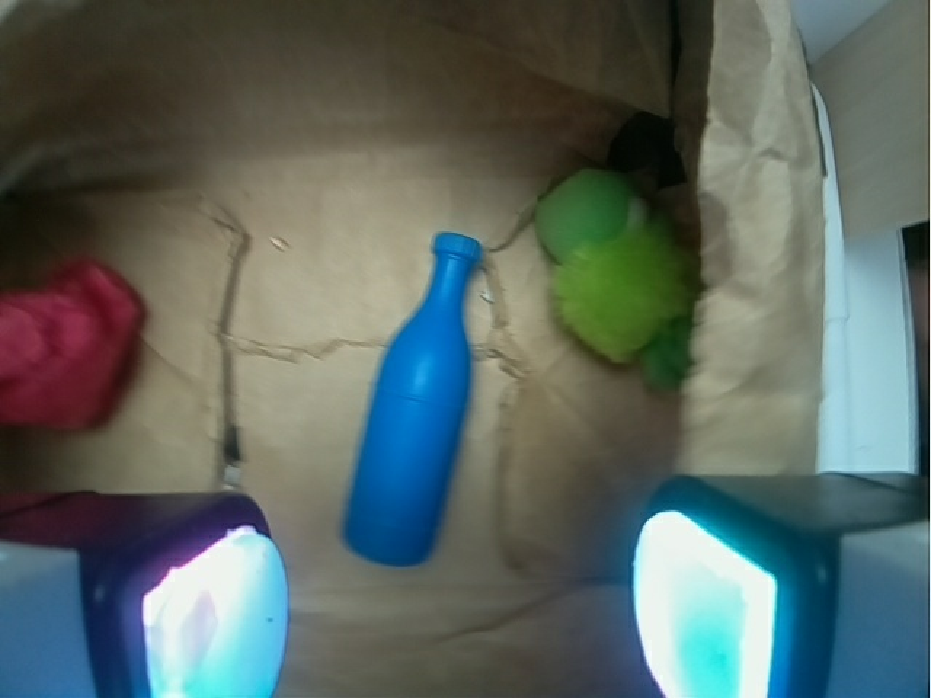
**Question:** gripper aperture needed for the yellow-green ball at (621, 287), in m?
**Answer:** Approximately 0.040 m.

